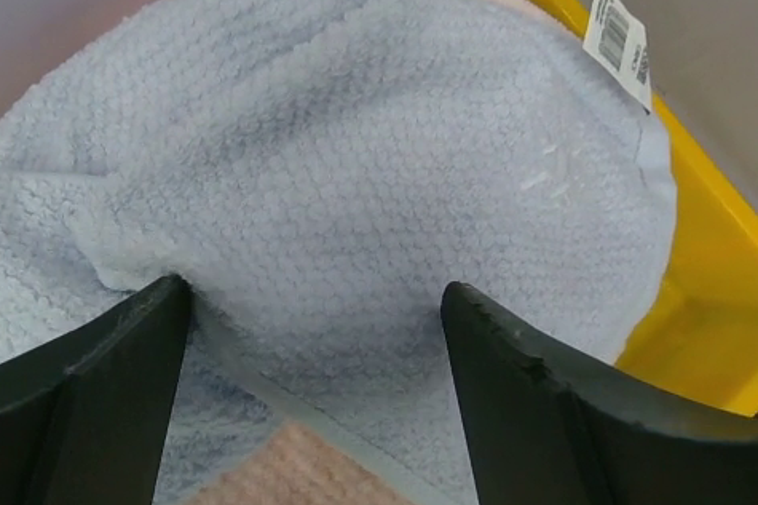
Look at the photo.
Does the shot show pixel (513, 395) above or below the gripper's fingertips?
In the shot, pixel (513, 395) is below the gripper's fingertips.
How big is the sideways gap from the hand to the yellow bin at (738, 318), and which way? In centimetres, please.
Approximately 20.2cm right.
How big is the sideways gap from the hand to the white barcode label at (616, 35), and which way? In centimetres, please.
Approximately 10.4cm right.
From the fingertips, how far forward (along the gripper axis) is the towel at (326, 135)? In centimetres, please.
Roughly 3.9cm ahead of the tips.
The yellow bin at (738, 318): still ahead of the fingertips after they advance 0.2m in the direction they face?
no
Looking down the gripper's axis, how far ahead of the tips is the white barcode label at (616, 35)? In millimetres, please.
109mm forward.
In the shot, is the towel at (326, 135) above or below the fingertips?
The towel at (326, 135) appears above the fingertips in the shot.
